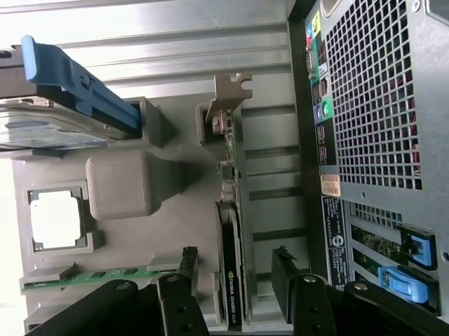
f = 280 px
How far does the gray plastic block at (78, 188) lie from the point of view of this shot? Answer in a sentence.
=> It's about 244mm away.
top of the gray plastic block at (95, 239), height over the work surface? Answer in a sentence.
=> Its top is 15mm up.
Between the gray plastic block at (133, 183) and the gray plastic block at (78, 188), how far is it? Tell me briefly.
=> Roughly 154mm.
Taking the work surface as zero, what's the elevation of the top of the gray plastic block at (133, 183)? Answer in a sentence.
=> It reaches 142mm.
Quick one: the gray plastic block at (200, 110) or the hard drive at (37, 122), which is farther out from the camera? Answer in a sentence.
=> The gray plastic block, it's more distant.
